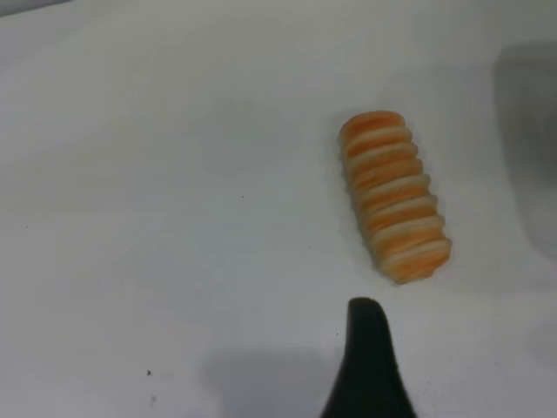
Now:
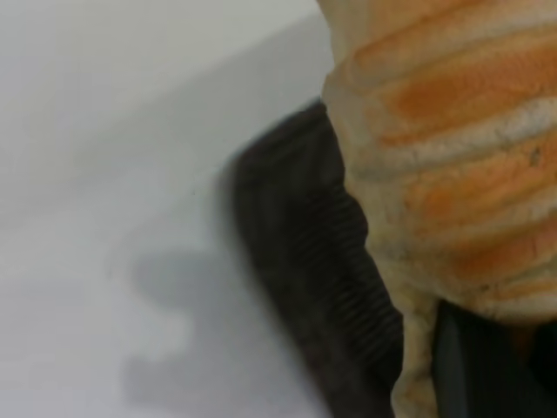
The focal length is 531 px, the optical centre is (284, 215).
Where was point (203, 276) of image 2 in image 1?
[454, 142]
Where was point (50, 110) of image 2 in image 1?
[380, 23]
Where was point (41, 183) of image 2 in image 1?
[365, 63]
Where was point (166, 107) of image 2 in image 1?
[452, 35]
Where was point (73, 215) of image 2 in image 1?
[380, 86]
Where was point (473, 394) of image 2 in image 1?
on the gripper
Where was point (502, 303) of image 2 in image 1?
moved
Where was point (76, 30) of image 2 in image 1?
out of view
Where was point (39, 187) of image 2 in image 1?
[364, 65]
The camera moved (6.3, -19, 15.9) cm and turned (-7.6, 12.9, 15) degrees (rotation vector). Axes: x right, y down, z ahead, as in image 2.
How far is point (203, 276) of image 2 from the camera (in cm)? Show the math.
Same point in image 1: (454, 142)
Lens distortion: small
Corrected for the turn = (454, 142) rotated by (7.6, -12.9, -15) degrees = (300, 47)
Parallax in y = 47 - 276 = -229 px
Pixels from centre = 47 - 215 = -168 px
Depth = (focal length · move down - pixels from centre · move ahead) / parallax = (531 · (-19) - (-168) · 15.9) / (-229) = (-10089 - (-2671.2)) / (-229) = -7417.8 / (-229) = 32.4 cm
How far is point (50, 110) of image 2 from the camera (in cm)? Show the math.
Same point in image 1: (380, 23)
Lens distortion: small
Corrected for the turn = (380, 23) rotated by (7.6, -12.9, -15) degrees = (197, -63)
Parallax in y = -63 - 110 = -173 px
Pixels from centre = -63 - 215 = -278 px
Depth = (focal length · move down - pixels from centre · move ahead) / parallax = (531 · (-19) - (-278) · 15.9) / (-173) = (-10089 - (-4420.2)) / (-173) = -5668.8 / (-173) = 32.8 cm
